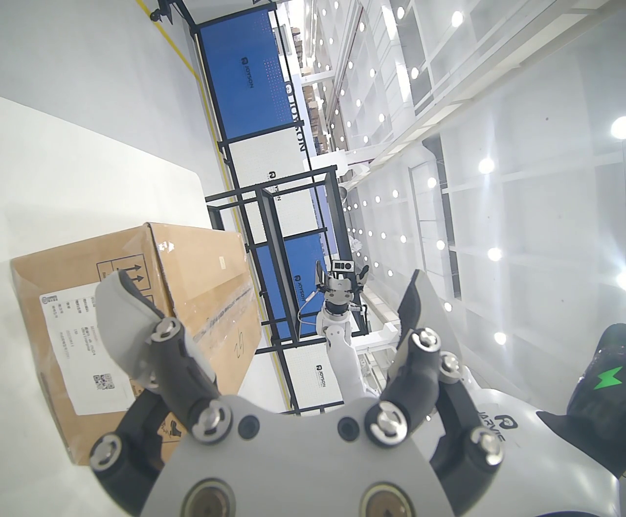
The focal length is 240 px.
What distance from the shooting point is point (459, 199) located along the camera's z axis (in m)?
4.336

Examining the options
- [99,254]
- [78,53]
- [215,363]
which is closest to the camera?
[99,254]

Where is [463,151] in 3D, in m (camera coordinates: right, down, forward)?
(2.936, -1.999, 4.038)

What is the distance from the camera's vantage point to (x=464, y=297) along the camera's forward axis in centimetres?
472.0

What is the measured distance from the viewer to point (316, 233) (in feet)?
10.431

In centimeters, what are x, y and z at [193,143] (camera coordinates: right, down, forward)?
(-104.5, -118.0, 227.6)

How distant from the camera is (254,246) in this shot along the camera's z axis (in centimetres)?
324.5

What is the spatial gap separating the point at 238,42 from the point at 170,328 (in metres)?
3.815

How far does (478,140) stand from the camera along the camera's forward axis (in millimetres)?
3699

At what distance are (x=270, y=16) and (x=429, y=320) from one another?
3.951 metres

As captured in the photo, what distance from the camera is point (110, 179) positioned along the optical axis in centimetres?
37.3

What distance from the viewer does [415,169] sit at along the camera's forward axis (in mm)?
5113

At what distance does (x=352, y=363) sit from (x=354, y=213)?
6691 mm

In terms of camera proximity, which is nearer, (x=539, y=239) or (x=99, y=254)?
(x=99, y=254)

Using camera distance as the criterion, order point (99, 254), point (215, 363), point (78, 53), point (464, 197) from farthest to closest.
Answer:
point (464, 197), point (78, 53), point (215, 363), point (99, 254)

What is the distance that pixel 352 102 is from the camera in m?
5.679

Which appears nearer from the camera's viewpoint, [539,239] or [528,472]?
[528,472]

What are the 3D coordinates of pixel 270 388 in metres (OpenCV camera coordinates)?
(-0.353, 1.548, 2.861)

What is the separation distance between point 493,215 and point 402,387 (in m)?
4.935

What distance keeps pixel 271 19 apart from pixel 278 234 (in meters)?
3.085

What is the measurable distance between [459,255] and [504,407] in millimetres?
5116

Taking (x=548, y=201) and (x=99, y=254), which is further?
(x=548, y=201)

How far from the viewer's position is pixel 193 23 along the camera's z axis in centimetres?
257.9
